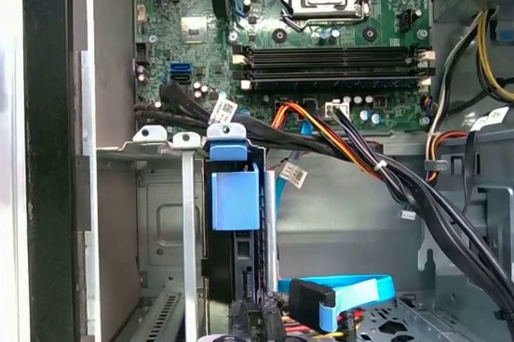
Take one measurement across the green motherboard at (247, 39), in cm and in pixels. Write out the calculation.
Physical span ≈ 24.4 cm
Opposite edges: (135, 39), (429, 39)
Span in the image = 429 − 135 = 294 px
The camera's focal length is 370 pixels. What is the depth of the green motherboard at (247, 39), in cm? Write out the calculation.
Distance from the camera = focal length × physical span / span in the image = 370 × 24.4 / 294 = 30.7 cm
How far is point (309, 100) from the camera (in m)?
0.278
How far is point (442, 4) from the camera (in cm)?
30.0
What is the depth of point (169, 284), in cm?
31.6
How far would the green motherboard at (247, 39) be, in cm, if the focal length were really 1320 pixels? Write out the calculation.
Distance from the camera = focal length × physical span / span in the image = 1320 × 24.4 / 294 = 109.6 cm
